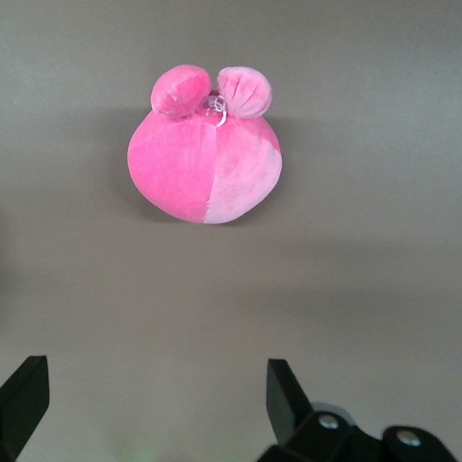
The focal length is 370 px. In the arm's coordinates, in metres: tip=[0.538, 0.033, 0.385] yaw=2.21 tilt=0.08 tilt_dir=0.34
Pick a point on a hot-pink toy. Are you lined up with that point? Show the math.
Hot-pink toy: pixel (206, 159)
Going straight down, the gripper lands at: (182, 222)
Error right in the picture ≈ 0.029 m
Error up in the picture ≈ 0.089 m
Picture right, in the arm's axes = (cos(yaw), sin(yaw)) = (cos(2.21), sin(2.21)) = (-0.597, 0.803)
Picture up, in the arm's axes = (-sin(yaw), cos(yaw)) = (-0.803, -0.597)
Move = error right × picture right + error up × picture up = 0.029 × (-0.597, 0.803) + 0.089 × (-0.803, -0.597) = (-0.089, -0.030) m
Goal = tip + move = (0.538, 0.033) + (-0.089, -0.030) = (0.449, 0.003) m
Distance to move = √((-0.089)² + (-0.030)²) = 0.094 m
Lined up (within 0.02 m)? 0.094 ≥ 0.02, so no
